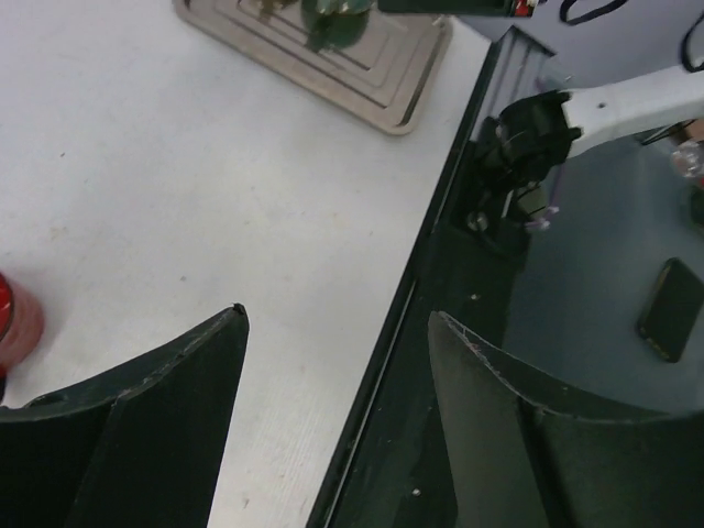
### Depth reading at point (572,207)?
659 mm.

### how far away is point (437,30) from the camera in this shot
664 mm.

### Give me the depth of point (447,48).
650 mm.

